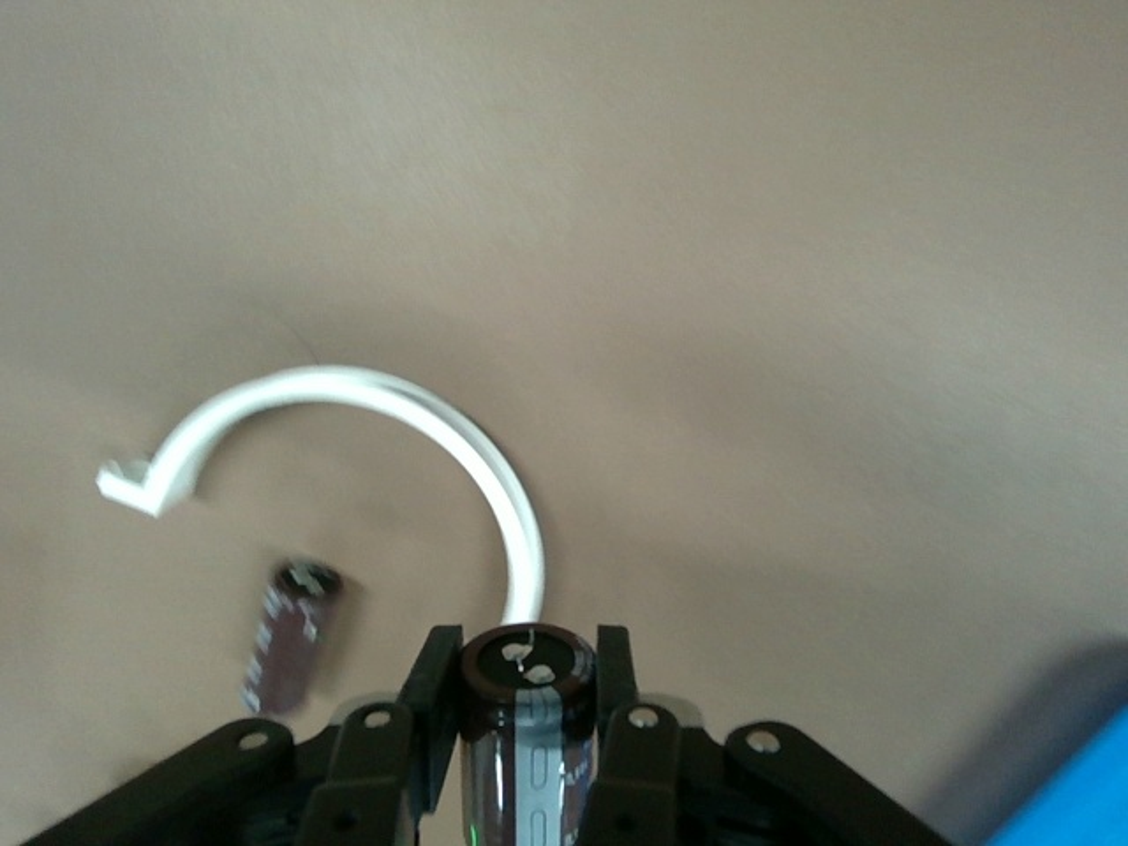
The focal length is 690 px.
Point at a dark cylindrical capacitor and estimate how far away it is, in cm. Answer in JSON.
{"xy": [304, 591], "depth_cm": 27.9}
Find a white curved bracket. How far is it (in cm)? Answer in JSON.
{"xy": [147, 485], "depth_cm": 26.6}
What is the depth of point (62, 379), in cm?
28.4
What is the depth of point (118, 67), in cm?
25.1
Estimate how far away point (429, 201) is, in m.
0.25
